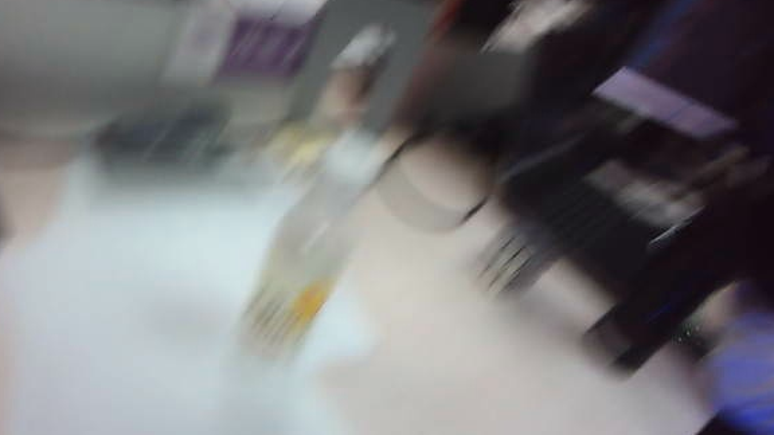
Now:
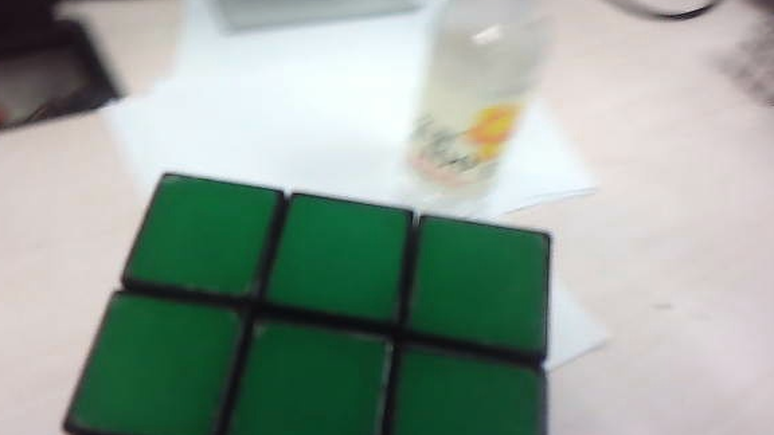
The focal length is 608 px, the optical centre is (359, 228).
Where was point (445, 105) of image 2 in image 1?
[281, 281]
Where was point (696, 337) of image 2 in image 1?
out of view
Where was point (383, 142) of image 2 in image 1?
[226, 302]
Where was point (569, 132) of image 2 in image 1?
[365, 302]
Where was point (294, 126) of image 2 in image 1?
[154, 284]
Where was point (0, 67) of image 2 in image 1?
out of view
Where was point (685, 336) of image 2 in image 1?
out of view
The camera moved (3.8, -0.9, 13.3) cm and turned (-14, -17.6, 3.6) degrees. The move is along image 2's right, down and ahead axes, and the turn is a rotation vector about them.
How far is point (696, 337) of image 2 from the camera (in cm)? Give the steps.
Match in image 1: out of view, so can't triangulate
Estimated depth ~ 38.1 cm
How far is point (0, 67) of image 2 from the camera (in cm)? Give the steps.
Match in image 1: out of view, so can't triangulate
Estimated depth ~ 45.3 cm
